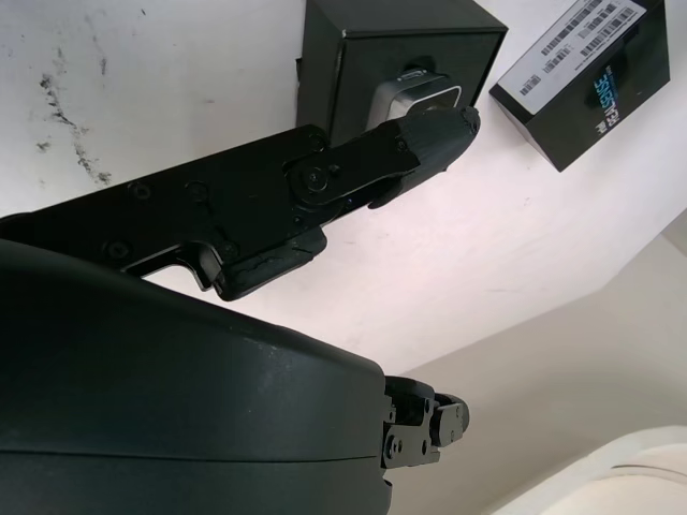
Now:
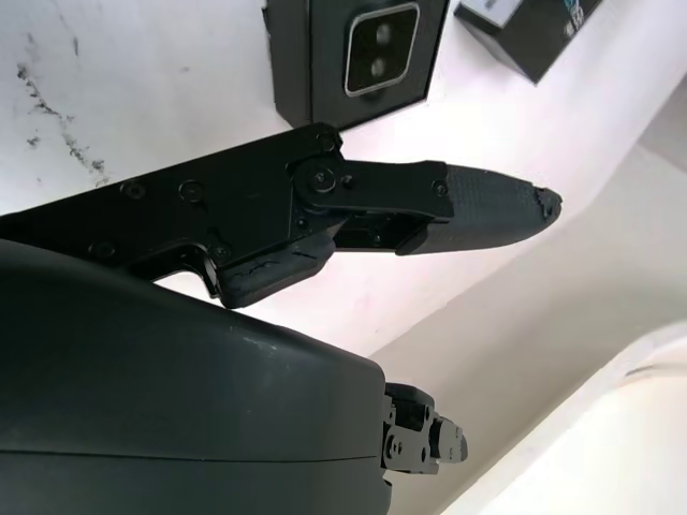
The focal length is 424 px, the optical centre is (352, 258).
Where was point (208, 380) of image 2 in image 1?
on the gripper
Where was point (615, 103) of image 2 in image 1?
[641, 196]
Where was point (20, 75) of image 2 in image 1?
[43, 84]
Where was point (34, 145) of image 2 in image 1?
[44, 149]
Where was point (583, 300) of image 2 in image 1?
[577, 381]
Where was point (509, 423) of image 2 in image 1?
[479, 493]
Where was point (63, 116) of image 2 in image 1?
[78, 127]
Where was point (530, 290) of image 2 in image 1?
[526, 359]
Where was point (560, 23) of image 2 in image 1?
[596, 120]
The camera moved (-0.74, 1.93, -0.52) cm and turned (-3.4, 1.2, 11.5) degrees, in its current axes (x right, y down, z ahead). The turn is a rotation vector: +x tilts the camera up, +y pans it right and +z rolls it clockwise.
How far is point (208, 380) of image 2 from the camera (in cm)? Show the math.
Match in image 1: it moves with the camera, so can't triangulate
Estimated depth ≈ 6.3 cm
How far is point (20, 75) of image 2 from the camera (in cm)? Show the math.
Match in image 1: (43, 84)
Lens distortion: small
With the camera's turn undone = (43, 84) rotated by (3.4, -1.2, -11.5) degrees = (-10, 120)
Shift in y = 120 − 75 = 45 px
Pixels from centre = 120 − 258 = -138 px
Depth = (focal length × move down − pixels from centre × move ahead) ÷ shift = (424 × 1.93 − (-138) × (-0.52)) ÷ 45 = (818.32 − 71.76) ÷ 45 = 746.56 ÷ 45 = 16.6 cm
